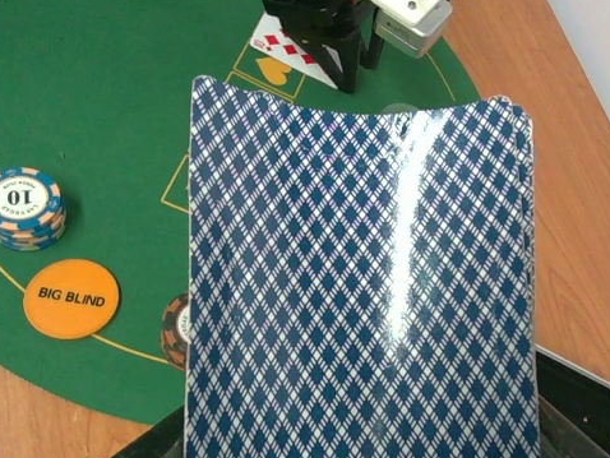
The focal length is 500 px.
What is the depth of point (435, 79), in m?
0.51
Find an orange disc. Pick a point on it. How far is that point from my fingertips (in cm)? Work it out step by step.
Where the fingertips would meet: pixel (378, 405), depth ≈ 9.6 cm
Orange disc: pixel (72, 297), depth ≈ 29.1 cm
Forward = object depth − fingertip depth = 29.1 − 9.6 = 19.5 cm
Right of the fingertips ≈ -17.7 cm
Down from the fingertips ≈ 0.4 cm
Total distance = √(forward² + right² + down²) = √(19.5² + (-17.7)² + 0.4²) = 26.3 cm
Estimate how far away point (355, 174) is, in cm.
8.5
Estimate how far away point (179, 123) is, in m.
0.37
